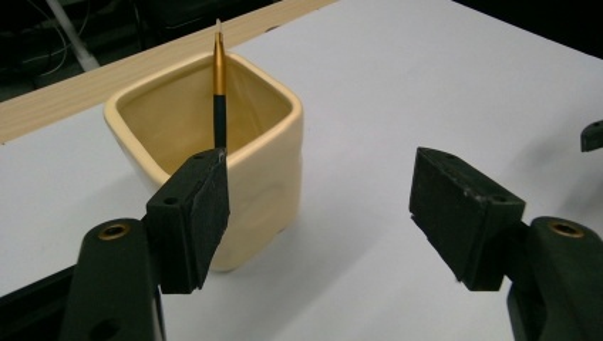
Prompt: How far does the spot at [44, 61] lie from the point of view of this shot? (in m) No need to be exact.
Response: Roughly 1.46 m from the viewpoint.

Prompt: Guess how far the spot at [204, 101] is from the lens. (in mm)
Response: The depth is 204 mm.

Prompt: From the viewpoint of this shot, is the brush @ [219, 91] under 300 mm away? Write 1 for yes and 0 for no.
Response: 1

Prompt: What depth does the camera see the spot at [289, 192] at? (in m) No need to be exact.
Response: Roughly 0.20 m from the viewpoint.

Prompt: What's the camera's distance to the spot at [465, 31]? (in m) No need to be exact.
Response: Depth: 0.43 m.

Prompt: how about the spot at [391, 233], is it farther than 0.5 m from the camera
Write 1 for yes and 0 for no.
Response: 0

